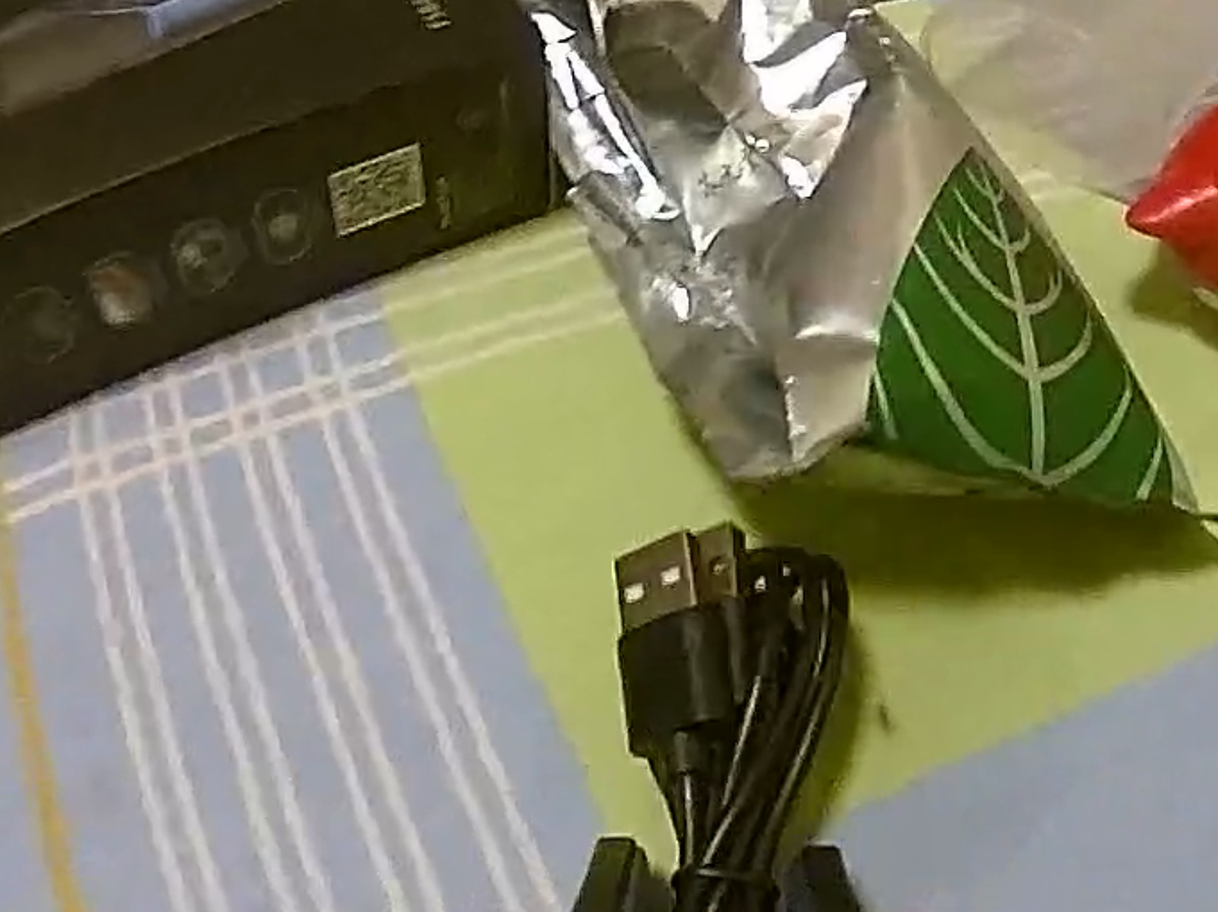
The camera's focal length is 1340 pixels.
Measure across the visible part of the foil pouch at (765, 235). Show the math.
Actual size ≈ 6.5 cm
Edges: (632, 321), (962, 110)
Size in the image = √((962 - 632)² + (321 - 110)²) = 392 px
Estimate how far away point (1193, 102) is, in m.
0.275
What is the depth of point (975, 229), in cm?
19.8
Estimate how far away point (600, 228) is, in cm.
23.0
